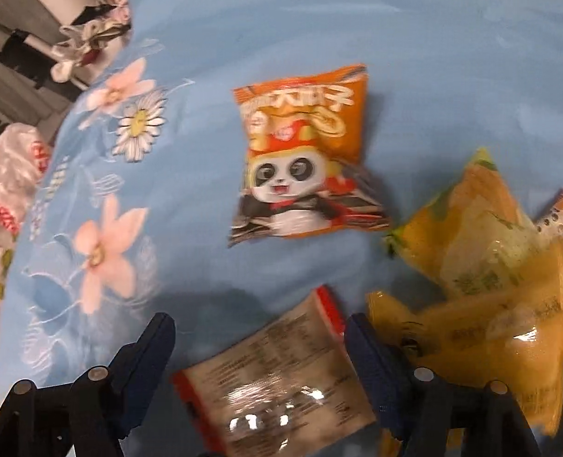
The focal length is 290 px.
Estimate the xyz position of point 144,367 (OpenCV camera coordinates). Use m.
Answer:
(-0.043, 0.044, 0.075)

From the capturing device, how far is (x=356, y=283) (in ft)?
0.43

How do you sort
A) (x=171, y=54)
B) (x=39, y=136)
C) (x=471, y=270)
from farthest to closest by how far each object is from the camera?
(x=39, y=136)
(x=171, y=54)
(x=471, y=270)

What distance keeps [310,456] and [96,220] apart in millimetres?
217

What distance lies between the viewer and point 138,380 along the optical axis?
69 millimetres

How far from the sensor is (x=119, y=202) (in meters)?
0.19

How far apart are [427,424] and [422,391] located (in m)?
0.01

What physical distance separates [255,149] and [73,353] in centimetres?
18.9

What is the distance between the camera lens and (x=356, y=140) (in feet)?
0.46

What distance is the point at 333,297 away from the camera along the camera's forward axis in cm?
13.0

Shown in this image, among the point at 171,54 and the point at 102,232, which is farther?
the point at 171,54

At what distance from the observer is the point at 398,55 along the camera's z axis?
0.578ft

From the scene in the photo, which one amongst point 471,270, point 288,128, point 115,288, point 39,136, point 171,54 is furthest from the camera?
point 39,136

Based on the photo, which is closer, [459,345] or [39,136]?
[459,345]

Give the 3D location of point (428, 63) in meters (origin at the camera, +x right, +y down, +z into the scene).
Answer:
(0.112, -0.123, 0.167)

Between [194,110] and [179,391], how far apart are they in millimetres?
191

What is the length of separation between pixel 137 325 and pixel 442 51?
296mm

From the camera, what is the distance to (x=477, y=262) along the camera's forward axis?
0.325ft

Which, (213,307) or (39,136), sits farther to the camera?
(39,136)

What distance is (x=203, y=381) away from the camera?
122 mm

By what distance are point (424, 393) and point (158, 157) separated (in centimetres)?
21.2

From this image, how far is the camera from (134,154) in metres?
0.20

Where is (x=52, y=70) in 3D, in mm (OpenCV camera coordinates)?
(-402, -296, 329)
